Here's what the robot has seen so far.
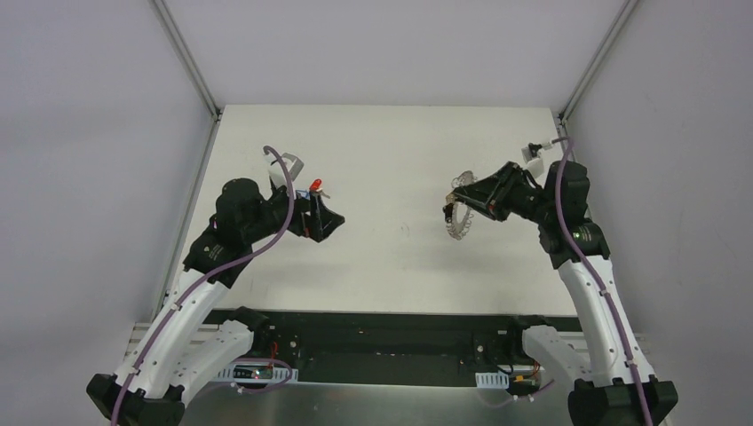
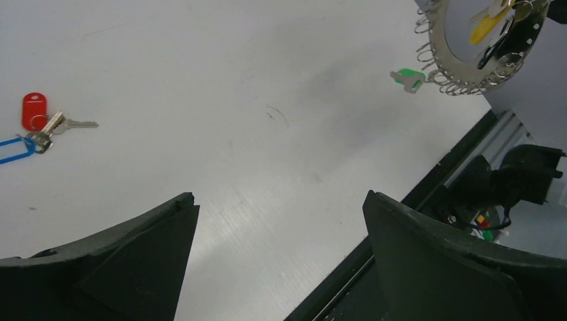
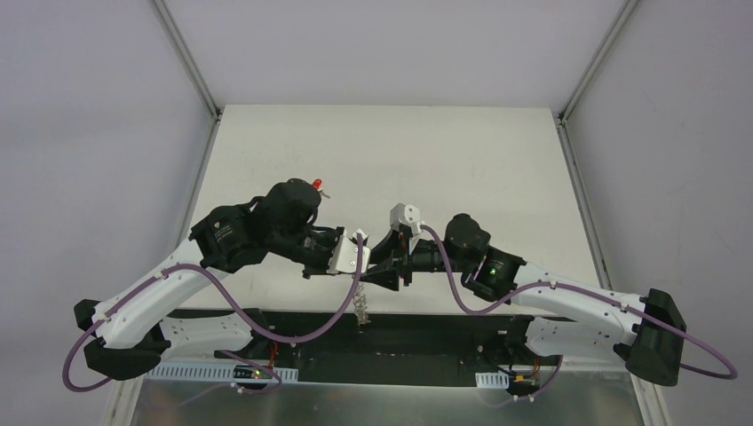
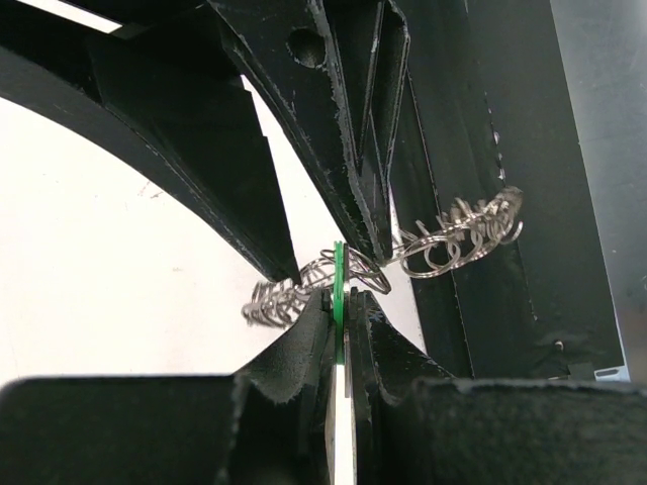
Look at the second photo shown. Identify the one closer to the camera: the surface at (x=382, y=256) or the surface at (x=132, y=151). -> The surface at (x=382, y=256) is the nearer one.
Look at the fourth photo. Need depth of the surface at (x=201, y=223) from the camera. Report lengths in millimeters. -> Estimated at 444 mm.
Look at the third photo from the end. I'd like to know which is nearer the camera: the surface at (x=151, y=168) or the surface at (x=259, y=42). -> The surface at (x=151, y=168) is nearer the lens.
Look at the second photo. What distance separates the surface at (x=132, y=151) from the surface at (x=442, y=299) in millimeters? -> About 363 mm, straight-line.
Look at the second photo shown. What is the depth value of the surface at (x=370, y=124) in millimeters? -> Somewhere near 515 mm.
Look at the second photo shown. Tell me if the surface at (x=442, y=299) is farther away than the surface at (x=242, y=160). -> No.
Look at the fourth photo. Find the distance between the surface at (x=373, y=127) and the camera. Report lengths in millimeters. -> That's 141 mm.
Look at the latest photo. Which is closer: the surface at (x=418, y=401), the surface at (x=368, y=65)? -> The surface at (x=418, y=401) is nearer the lens.
